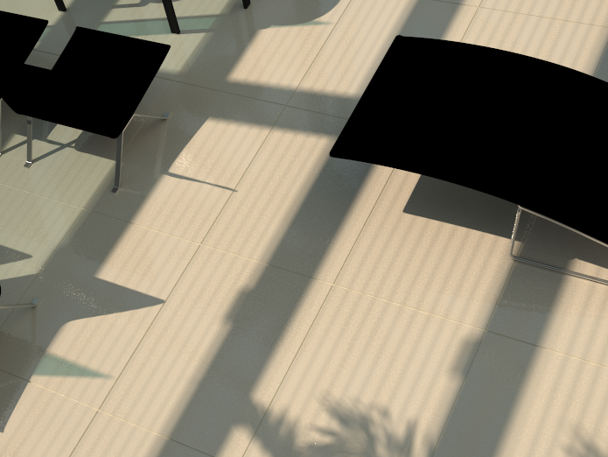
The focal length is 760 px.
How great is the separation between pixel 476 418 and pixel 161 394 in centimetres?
156

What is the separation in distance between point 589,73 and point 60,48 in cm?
347

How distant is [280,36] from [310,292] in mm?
2074

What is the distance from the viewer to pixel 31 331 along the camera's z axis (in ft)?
13.6

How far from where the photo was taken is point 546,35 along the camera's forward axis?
5.12 meters

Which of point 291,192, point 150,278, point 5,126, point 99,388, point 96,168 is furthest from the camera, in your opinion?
point 5,126

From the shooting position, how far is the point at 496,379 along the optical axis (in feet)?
12.0

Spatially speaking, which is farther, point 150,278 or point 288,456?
point 150,278

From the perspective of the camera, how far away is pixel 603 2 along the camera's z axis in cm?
525

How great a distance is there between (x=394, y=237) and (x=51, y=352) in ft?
6.46

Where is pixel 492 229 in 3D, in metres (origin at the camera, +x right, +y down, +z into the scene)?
(0.99, 0.02, 4.22)

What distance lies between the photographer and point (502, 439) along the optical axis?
11.3 ft

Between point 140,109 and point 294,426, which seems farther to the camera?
point 140,109

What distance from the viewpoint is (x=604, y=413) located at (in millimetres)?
3484

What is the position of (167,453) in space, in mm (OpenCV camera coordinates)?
(-663, 1075, 3572)

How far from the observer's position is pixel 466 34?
522 cm

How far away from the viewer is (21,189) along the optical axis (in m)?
4.85

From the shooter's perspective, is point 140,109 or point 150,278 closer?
point 150,278

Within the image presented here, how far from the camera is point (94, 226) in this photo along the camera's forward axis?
4577mm

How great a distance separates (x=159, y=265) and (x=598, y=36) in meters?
2.95

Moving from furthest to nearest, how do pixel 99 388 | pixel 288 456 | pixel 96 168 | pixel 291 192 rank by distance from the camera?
pixel 96 168
pixel 291 192
pixel 99 388
pixel 288 456

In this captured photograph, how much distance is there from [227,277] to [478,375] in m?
1.44

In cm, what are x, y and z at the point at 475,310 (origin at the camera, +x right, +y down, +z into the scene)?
(86, 41, 391)
